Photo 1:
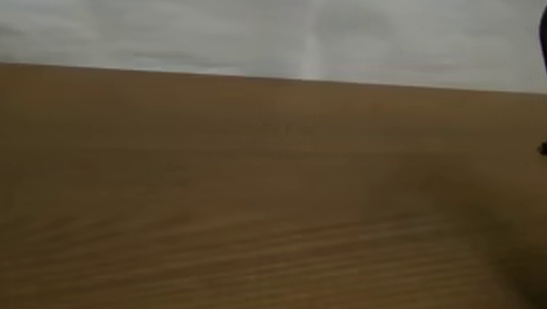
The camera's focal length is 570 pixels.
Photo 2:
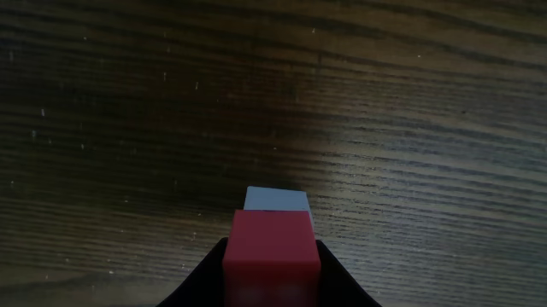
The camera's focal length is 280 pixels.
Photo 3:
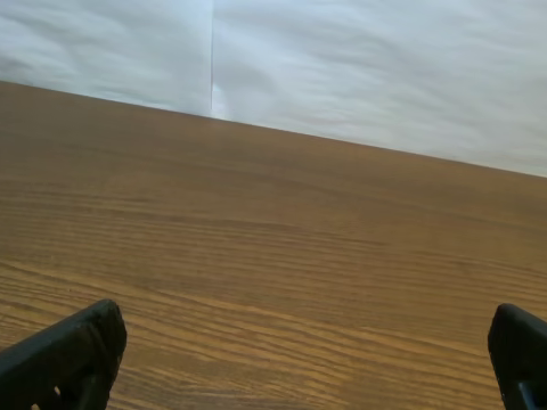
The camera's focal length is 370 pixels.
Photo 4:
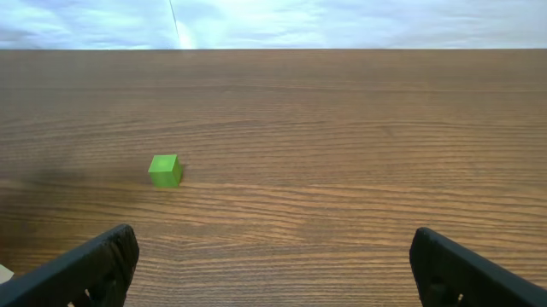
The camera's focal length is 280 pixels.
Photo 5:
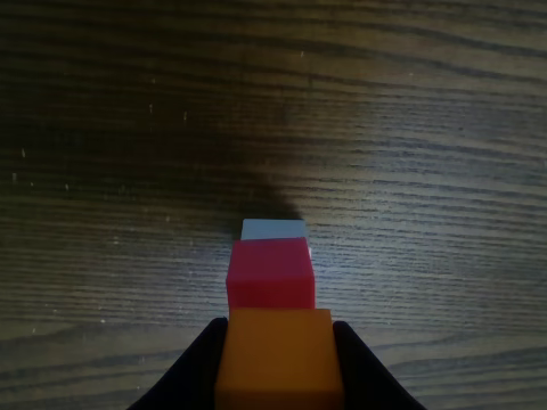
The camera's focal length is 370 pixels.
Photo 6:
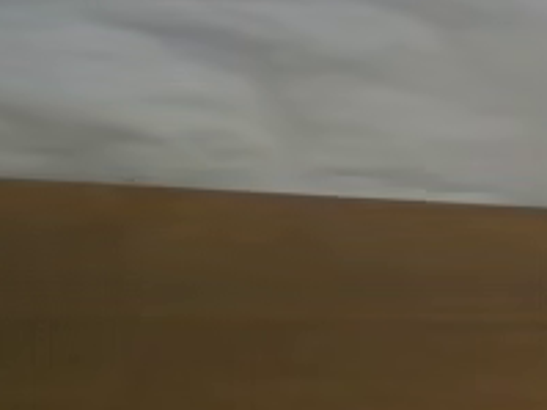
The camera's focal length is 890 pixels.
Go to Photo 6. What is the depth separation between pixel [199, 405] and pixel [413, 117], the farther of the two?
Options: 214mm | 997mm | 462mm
214mm
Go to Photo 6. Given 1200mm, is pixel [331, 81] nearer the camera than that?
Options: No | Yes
Yes
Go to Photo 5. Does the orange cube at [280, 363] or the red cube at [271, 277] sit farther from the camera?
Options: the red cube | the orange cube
the red cube
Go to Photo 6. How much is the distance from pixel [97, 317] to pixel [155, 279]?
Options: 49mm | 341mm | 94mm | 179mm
49mm
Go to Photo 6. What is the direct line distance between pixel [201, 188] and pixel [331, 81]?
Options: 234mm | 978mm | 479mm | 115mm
115mm
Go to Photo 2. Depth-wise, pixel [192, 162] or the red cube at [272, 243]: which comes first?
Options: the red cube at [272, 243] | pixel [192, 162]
the red cube at [272, 243]
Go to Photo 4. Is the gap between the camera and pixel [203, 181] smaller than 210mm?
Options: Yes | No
No
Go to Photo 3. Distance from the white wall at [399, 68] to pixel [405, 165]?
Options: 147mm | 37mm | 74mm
147mm
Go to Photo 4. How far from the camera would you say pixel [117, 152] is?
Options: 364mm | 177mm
364mm
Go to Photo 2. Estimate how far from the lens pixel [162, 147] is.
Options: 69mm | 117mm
117mm
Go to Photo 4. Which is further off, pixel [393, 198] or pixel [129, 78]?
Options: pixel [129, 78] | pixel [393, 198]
pixel [129, 78]
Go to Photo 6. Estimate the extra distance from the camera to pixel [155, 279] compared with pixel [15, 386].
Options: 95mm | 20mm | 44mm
95mm
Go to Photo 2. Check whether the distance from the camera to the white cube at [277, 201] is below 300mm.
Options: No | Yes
Yes
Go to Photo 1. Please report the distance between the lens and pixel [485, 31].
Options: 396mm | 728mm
728mm
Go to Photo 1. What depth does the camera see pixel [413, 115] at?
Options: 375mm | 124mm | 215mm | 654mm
654mm
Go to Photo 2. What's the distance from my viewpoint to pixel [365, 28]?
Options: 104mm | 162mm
104mm
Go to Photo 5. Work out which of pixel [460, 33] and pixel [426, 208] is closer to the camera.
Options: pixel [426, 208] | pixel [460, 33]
pixel [460, 33]
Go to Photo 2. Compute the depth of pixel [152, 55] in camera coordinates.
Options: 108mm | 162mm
108mm
